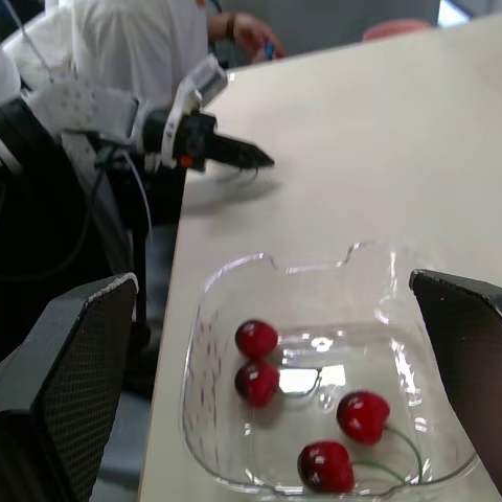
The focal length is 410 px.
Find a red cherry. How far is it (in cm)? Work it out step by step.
Position in the image: (325, 465)
Opposite edges: (298, 467), (351, 467)
Size in pixels = 351 - 298 = 53 px
True size: about 3.0 cm
Depth = focal length * true size / size in pixels = 410 * 3.0 / 53 = 23.2 cm
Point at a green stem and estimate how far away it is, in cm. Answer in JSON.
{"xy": [388, 428], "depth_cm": 26.1}
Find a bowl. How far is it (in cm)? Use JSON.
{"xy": [346, 318], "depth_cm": 32.0}
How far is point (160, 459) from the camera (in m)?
0.281
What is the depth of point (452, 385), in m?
0.084
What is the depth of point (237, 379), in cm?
28.6
